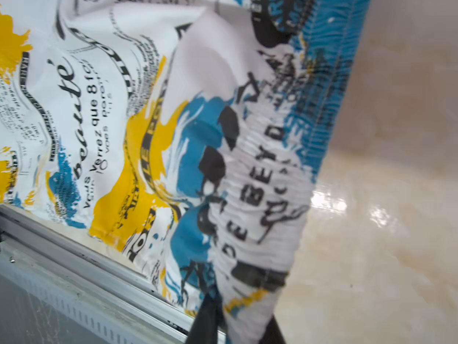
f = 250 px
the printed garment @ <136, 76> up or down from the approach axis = up
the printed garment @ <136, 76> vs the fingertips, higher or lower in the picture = higher
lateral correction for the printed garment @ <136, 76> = left
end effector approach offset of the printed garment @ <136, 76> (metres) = 0.09
